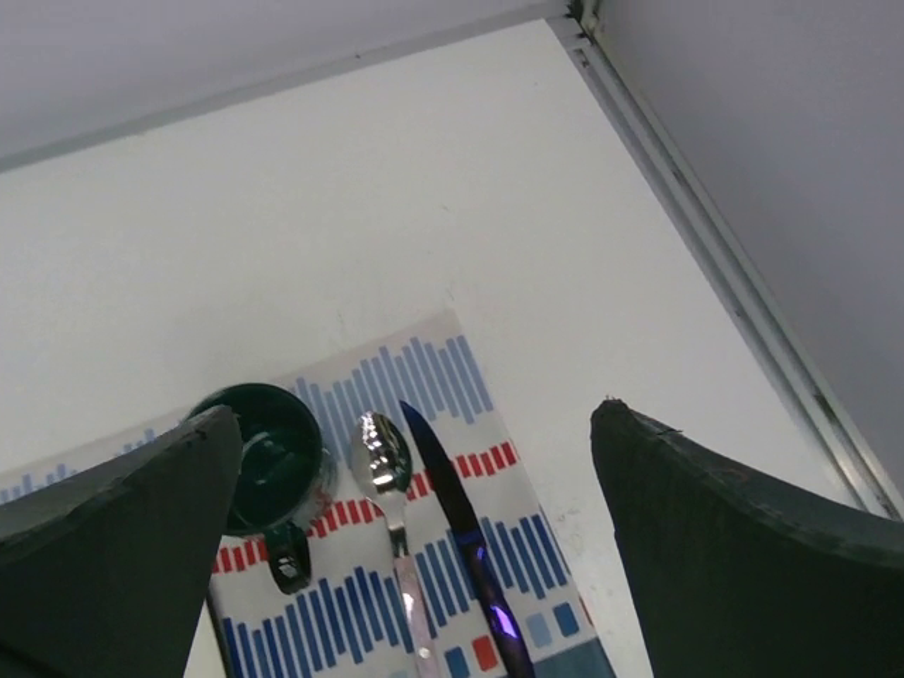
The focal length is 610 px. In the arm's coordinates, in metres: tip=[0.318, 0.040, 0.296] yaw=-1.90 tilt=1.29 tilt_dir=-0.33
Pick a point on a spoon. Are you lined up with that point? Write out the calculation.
Spoon: pixel (382, 461)
Where the gripper would land if it went straight down: (427, 540)
Offset right in the picture ≈ -0.030 m
Offset up in the picture ≈ 0.049 m
Picture right, in the arm's axes = (cos(yaw), sin(yaw)) = (cos(-1.90), sin(-1.90)) = (-0.323, -0.946)
Picture up, in the arm's axes = (-sin(yaw), cos(yaw)) = (0.946, -0.323)
Move = offset right × picture right + offset up × picture up = -0.030 × (-0.323, -0.946) + 0.049 × (0.946, -0.323) = (0.056, 0.013) m
Target = tip + move = (0.318, 0.040) + (0.056, 0.013) = (0.374, 0.053) m
Length of the move = √(0.056² + 0.013²) = 0.057 m
Lined up (within 0.02 m)? 0.057 ≥ 0.02, so no
